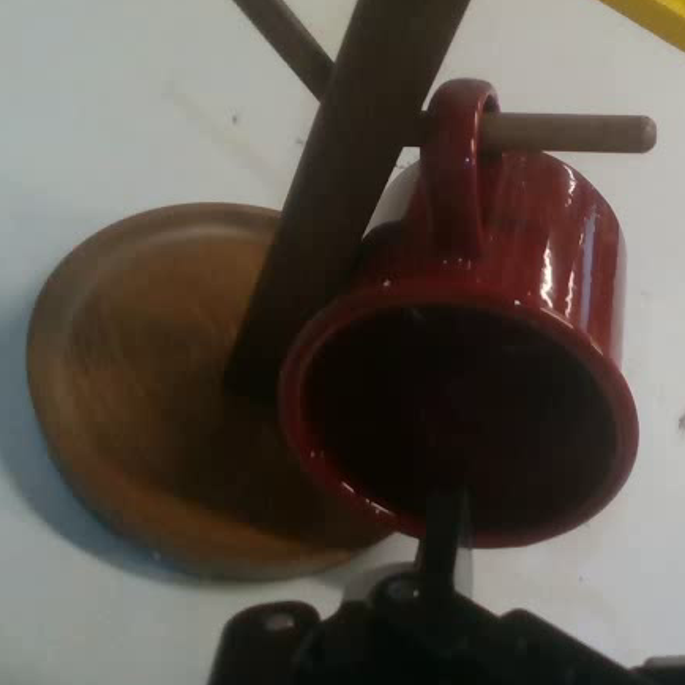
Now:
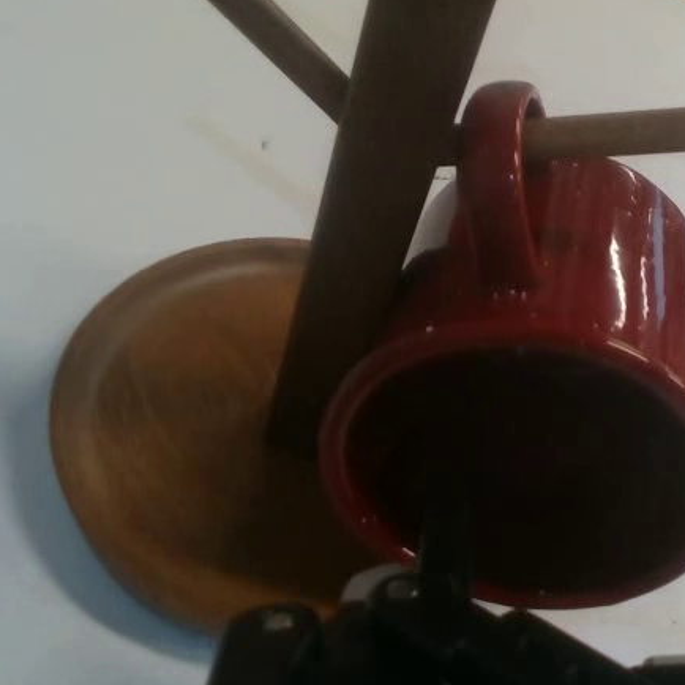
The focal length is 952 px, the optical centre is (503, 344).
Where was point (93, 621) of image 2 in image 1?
[54, 533]
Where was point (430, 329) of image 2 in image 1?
[387, 283]
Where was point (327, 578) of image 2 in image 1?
[272, 511]
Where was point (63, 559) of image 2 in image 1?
[29, 477]
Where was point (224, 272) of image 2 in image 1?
[194, 232]
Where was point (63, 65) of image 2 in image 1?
[51, 29]
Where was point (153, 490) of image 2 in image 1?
[118, 420]
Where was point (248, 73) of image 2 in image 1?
[225, 53]
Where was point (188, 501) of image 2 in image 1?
[150, 432]
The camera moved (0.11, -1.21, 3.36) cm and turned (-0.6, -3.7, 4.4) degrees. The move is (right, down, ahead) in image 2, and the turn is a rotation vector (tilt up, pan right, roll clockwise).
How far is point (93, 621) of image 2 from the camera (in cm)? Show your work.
Same point in image 1: (54, 533)
Lens distortion: small
With the camera's turn undone = (54, 533) rotated by (0.6, 3.7, -4.4) degrees = (143, 548)
Disparity in y = 548 - 621 = -73 px
Pixels from centre = 548 - 344 = 204 px
Depth = (focal length * move down - pixels from centre * move ahead) / disparity = (952 * (-1.21) - 204 * 3.36) / (-73) = (-1151.92 - 685.44) / (-73) = -1837.36 / (-73) = 25.2 cm
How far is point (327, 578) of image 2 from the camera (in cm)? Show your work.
Same point in image 1: (272, 511)
Lens distortion: small
With the camera's turn undone = (272, 511) rotated by (0.6, 3.7, -4.4) degrees = (349, 513)
Disparity in y = 513 - 578 = -65 px
Pixels from centre = 513 - 344 = 169 px
Depth = (focal length * move down - pixels from centre * move ahead) / disparity = (952 * (-1.21) - 169 * 3.36) / (-65) = (-1151.92 - 567.84) / (-65) = -1719.76 / (-65) = 26.5 cm
